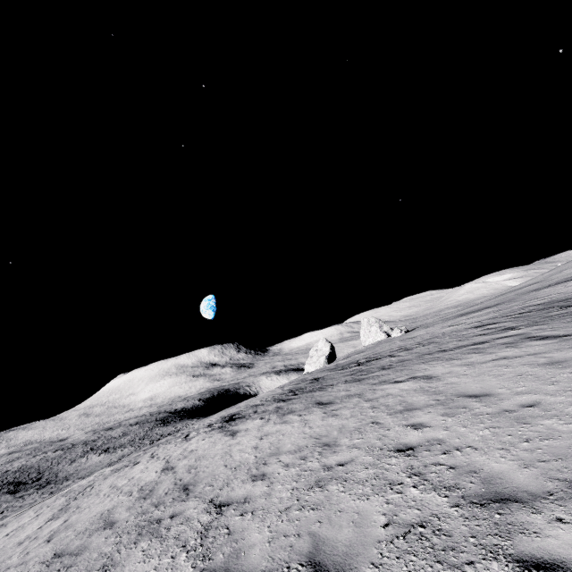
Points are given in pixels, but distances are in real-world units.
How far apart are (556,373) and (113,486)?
15.4m

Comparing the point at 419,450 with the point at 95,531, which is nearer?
the point at 419,450

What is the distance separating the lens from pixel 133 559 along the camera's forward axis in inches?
215

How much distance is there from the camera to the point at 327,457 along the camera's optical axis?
6.91 m

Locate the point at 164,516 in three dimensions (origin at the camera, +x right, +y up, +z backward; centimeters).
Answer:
(-288, -548, -680)

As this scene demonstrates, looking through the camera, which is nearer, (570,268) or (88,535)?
(88,535)

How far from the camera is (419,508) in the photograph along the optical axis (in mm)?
4234

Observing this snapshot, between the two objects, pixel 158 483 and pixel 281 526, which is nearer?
pixel 281 526

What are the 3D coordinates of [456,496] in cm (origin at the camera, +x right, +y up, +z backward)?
(251, -310, -422)

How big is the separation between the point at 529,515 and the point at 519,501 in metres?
0.25

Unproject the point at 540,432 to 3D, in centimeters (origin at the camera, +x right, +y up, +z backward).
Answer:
(447, -257, -503)

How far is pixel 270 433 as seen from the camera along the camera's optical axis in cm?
1032

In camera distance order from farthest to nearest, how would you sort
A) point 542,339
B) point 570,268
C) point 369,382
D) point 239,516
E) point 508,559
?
point 570,268 > point 369,382 > point 542,339 > point 239,516 > point 508,559

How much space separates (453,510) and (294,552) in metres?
2.35

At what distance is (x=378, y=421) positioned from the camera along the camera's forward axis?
7945 millimetres

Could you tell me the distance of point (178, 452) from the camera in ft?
42.0

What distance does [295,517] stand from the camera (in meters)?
5.04

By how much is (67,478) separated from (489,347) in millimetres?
78516

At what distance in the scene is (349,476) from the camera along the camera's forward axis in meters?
5.74

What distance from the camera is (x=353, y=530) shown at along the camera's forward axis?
4246 mm

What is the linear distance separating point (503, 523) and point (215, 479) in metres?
6.83

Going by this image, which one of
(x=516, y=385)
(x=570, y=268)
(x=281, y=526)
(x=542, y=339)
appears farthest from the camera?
(x=570, y=268)

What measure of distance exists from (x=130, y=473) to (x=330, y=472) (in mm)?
11133
